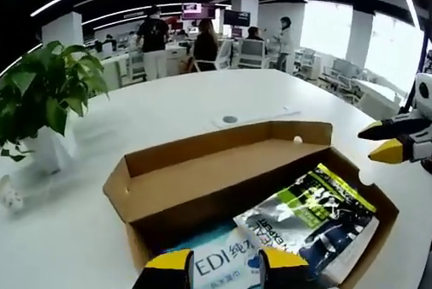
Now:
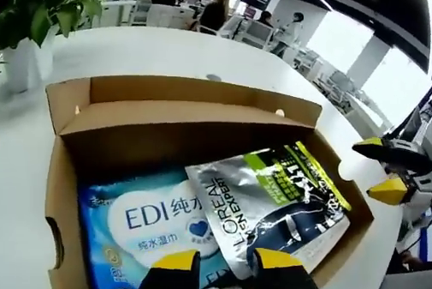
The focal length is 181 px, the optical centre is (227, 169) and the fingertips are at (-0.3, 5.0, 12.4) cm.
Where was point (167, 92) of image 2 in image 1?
[197, 150]
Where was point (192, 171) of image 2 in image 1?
[239, 220]
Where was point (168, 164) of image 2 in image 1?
[218, 218]
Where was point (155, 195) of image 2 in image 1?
[215, 246]
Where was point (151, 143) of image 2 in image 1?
[201, 205]
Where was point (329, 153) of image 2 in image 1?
[348, 166]
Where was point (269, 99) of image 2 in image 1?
[285, 128]
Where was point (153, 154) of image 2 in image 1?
[205, 213]
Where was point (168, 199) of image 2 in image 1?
[226, 246]
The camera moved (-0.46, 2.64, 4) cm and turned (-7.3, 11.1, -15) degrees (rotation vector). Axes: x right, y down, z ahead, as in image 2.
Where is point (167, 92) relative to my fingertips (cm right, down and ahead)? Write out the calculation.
In image 1: (197, 150)
Lens distortion: too large to triangulate
Estimated depth ≈ 25.0 cm
Right of the camera ≈ -9.4 cm
Down from the camera ≈ -12.0 cm
From the fingertips = (right, down, depth) - fingertips = (-9.4, -12.0, 25.0) - (-0.3, 5.0, 12.4) = (-9.1, -17.0, 12.6) cm
Between the fingers? no
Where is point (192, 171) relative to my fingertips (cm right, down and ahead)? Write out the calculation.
In image 1: (239, 220)
Lens distortion: small
Without the rotation = (239, 220) rotated by (7.3, -11.1, 15) degrees = (194, 193)
Shift in y = 193 - 171 = 22 px
Pixels from centre = 193 - 169 = 24 px
Depth = (focal length * move down - pixels from centre * move ahead) / shift = (181 * 2.64 - 24 * 4) / 22 = (477.84 - 96) / 22 = 381.84 / 22 = 17.4 cm
Right of the camera = (x - centre x) * depth / focal length = (192 - 227) * 17.4 / 181 = -3.4 cm
Down from the camera = (y - centre y) * depth / focal length = (171 - 169) * 17.4 / 181 = 0.2 cm
From the fingertips = (right, down, depth) - fingertips = (-3.4, 0.2, 17.4) - (-0.3, 5.0, 12.4) = (-3.1, -4.8, 5.0) cm
Between the fingers? no
